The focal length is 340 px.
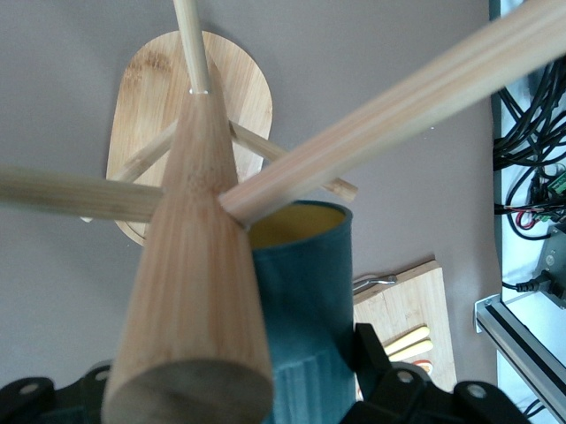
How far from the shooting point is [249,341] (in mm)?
61

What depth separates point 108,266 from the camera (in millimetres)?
371

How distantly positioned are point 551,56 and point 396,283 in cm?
42.8

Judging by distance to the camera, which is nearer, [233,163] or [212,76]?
[233,163]

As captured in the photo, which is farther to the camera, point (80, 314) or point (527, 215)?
point (527, 215)

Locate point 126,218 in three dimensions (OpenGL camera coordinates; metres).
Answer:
(-0.040, -0.001, -0.085)

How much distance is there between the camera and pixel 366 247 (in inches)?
16.81

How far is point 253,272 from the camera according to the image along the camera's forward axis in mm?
81

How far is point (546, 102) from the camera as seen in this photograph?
0.31 metres

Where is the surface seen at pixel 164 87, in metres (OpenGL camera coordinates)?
(-0.100, 0.105, -0.281)

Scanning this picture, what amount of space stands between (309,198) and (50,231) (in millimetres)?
264

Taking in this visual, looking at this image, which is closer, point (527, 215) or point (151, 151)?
point (151, 151)

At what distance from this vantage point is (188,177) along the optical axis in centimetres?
9.9

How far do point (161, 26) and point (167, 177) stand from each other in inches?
8.74

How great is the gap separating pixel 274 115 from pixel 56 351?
39.0 centimetres

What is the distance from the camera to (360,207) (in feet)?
1.29

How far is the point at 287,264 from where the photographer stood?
108mm

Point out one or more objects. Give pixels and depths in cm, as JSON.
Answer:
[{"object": "cup", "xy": [305, 291], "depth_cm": 11.3}]
